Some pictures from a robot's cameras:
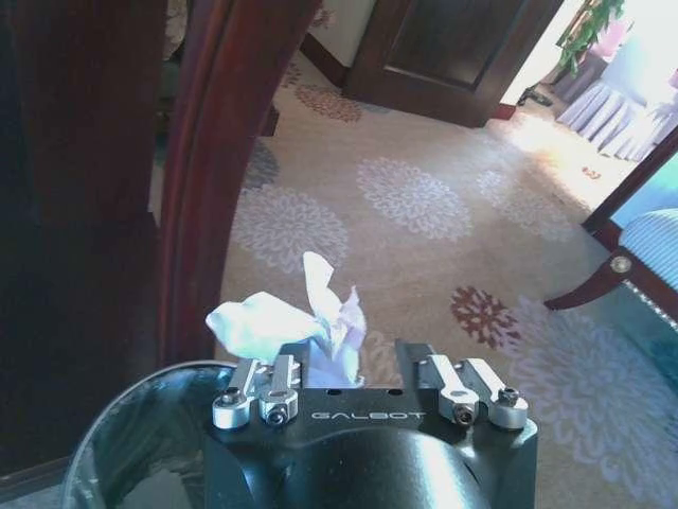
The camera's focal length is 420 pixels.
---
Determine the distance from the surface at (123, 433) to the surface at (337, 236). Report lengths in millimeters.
779 millimeters
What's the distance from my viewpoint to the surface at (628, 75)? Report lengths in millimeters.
2719 millimeters
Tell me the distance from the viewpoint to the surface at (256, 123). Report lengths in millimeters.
353 millimeters
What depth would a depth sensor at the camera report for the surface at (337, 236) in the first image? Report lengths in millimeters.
1112 millimeters
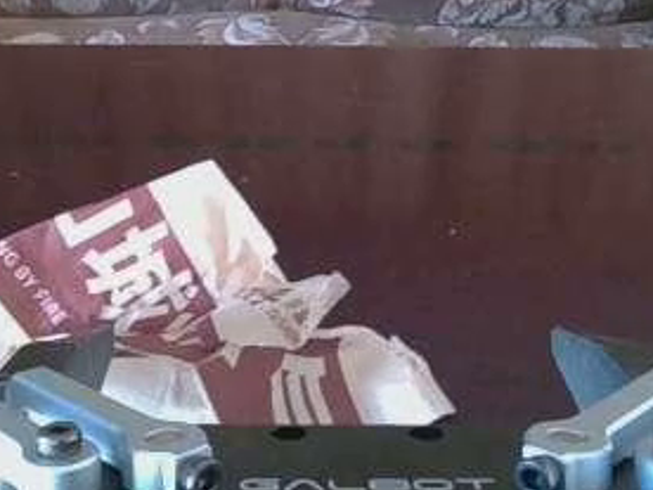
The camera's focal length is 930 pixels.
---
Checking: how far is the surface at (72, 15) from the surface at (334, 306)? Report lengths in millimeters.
1147 millimeters
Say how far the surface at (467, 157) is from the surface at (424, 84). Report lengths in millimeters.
51 millimeters
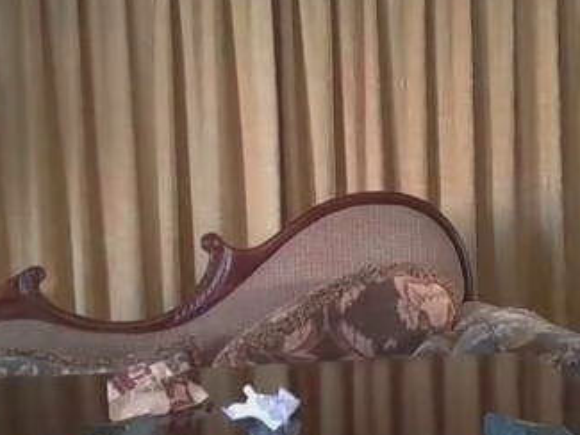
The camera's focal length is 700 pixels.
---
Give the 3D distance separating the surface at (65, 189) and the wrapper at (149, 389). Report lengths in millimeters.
2045 millimeters
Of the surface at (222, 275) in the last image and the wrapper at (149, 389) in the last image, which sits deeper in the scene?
the surface at (222, 275) in the last image
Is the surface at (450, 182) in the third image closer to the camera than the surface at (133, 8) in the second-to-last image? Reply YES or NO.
NO
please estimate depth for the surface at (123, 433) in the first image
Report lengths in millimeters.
397 millimeters
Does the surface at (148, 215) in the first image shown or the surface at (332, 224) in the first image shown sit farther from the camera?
the surface at (332, 224) in the first image shown
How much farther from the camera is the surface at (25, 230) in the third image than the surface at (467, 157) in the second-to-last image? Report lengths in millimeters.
2377 millimeters
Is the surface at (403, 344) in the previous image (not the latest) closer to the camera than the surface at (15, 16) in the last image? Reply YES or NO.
YES
